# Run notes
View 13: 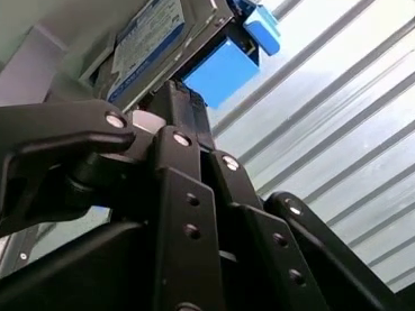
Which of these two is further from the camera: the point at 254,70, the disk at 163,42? The disk at 163,42.
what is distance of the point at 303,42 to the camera 35.1 centimetres.
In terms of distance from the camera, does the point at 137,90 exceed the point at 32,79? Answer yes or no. No.
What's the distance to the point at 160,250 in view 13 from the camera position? 7.8 centimetres.
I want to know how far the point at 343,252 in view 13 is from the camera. 11.6 centimetres.
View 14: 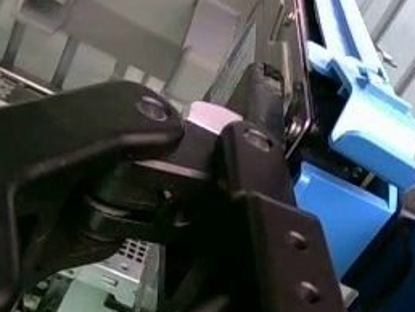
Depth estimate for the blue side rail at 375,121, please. 13.2 centimetres.
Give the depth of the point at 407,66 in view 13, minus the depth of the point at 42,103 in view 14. 26.9 centimetres.
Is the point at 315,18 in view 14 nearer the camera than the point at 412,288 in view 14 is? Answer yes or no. No.
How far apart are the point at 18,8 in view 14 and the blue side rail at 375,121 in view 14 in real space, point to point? 36.4 centimetres.
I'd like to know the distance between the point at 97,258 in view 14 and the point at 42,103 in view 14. 2.7 centimetres.
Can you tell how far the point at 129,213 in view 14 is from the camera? 10.8 centimetres.
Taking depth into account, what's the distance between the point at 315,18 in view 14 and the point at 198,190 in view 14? 9.3 centimetres.
